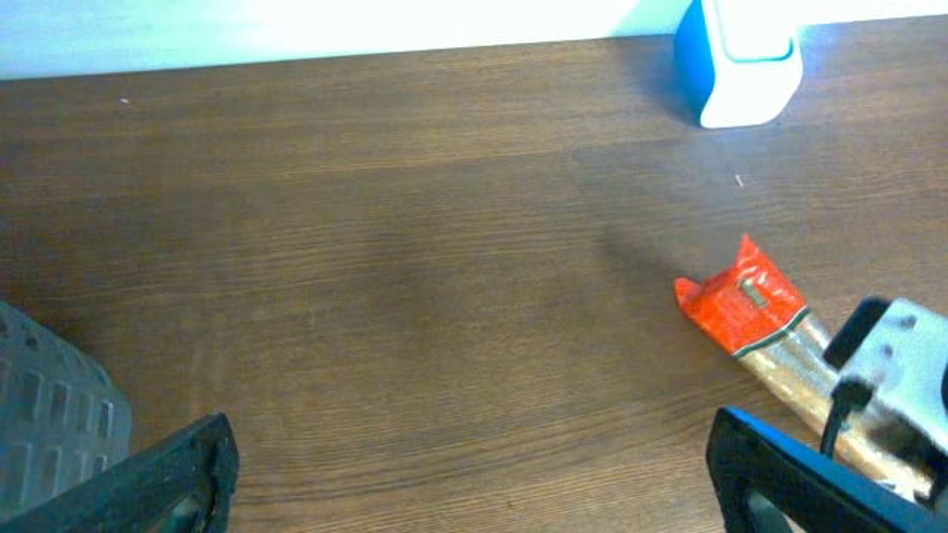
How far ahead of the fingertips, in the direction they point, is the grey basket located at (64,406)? 0.128 meters
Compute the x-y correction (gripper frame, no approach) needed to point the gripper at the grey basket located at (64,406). left: 0.223 meters and down: 0.109 meters
